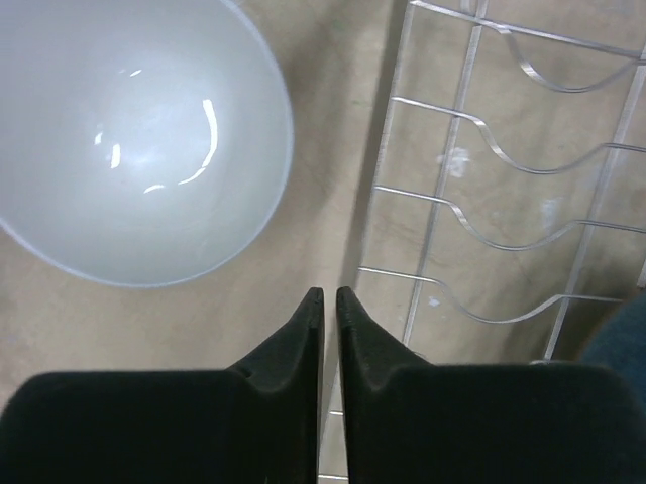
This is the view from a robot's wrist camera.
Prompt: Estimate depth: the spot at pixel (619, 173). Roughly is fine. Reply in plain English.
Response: About 238 mm from the camera.

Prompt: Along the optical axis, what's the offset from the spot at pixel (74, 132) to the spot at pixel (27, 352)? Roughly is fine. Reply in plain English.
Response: The spot at pixel (27, 352) is 51 mm farther back.

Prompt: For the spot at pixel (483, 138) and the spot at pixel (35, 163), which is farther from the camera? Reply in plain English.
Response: The spot at pixel (483, 138) is the more distant one.

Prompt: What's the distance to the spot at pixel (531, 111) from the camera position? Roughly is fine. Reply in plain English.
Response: Estimated at 222 mm.

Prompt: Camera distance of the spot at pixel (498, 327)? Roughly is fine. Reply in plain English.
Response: Depth: 253 mm.

